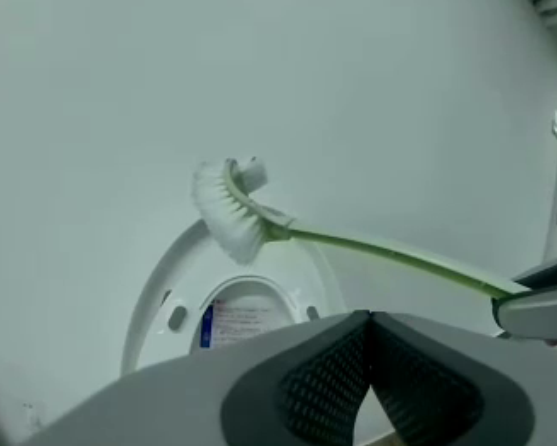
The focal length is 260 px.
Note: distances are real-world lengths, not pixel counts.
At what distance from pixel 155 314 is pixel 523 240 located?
1.66 meters

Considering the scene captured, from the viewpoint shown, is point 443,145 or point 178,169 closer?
point 178,169

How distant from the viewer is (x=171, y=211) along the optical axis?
48.5 cm

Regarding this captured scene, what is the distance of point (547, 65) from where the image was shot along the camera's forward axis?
0.87 meters

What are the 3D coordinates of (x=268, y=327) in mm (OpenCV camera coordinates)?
(-26, 200, 497)

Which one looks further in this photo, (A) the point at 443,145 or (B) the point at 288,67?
(A) the point at 443,145

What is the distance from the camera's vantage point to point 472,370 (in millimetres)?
55

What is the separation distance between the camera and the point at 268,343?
0.293 ft

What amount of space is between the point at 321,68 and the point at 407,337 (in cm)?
56.9

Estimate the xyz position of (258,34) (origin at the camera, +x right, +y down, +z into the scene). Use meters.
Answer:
(-0.063, -0.370, 0.453)

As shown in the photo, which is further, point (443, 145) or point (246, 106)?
point (443, 145)

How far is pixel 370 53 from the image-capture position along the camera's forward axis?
525 millimetres

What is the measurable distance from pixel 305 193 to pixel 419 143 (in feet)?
1.24

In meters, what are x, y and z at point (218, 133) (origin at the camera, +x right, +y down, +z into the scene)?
(-0.116, -0.163, 0.481)

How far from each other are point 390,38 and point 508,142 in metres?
0.79

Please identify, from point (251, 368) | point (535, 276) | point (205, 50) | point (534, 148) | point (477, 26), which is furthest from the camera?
point (534, 148)

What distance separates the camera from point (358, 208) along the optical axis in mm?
602

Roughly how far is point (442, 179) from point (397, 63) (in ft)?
1.26

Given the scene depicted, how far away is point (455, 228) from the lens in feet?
2.47

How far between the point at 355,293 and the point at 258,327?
0.983ft

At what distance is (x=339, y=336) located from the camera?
0.09 meters

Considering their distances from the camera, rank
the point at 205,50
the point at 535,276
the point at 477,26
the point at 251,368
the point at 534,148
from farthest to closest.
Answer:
the point at 534,148 > the point at 477,26 > the point at 205,50 > the point at 535,276 > the point at 251,368

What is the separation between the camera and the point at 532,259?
1121 mm
